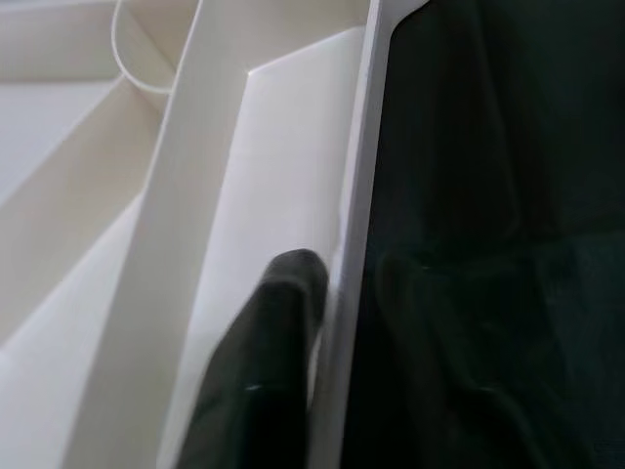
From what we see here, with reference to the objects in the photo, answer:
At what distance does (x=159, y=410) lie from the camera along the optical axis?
12.1 centimetres

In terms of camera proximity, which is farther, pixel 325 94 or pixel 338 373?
pixel 325 94

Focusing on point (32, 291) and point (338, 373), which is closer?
point (338, 373)

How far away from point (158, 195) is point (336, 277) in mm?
77

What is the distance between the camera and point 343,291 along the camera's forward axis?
94 mm

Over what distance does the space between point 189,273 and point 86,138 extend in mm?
74

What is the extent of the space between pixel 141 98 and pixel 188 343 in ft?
0.353

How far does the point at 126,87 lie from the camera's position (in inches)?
6.66

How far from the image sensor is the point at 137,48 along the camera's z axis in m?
0.176

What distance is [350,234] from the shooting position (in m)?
0.101

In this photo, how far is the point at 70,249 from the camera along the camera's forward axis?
0.554 ft

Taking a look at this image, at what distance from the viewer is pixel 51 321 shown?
167 millimetres

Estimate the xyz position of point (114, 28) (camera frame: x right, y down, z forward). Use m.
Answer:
(-0.087, -0.088, 0.169)

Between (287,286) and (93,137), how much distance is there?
13.0cm

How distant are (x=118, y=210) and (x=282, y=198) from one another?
0.078 metres

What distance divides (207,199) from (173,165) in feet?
0.061

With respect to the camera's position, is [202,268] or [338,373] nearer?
[338,373]

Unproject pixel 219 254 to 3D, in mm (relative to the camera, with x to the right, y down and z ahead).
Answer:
(-38, 8, 152)

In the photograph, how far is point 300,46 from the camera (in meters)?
0.183

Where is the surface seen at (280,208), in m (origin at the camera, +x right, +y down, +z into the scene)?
(-0.014, -0.010, 0.151)

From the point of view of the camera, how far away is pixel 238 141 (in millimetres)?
172
